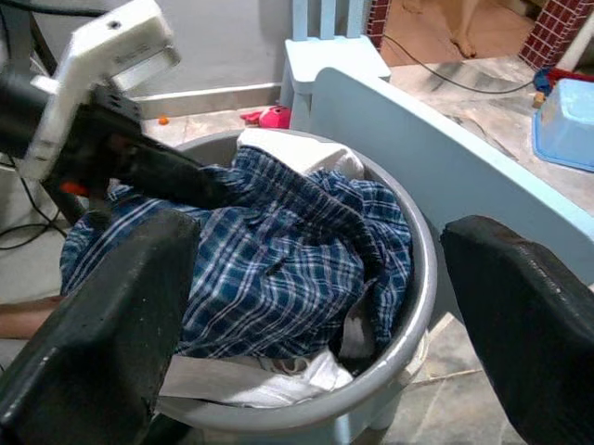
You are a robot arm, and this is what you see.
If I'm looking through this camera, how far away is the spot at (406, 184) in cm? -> About 41.3 cm
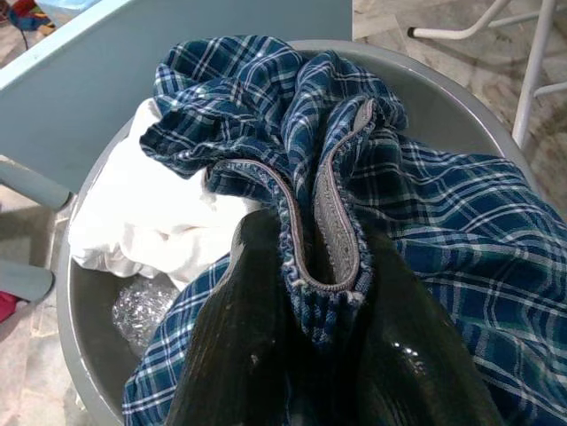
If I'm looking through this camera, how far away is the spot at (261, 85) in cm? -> About 14.6 cm
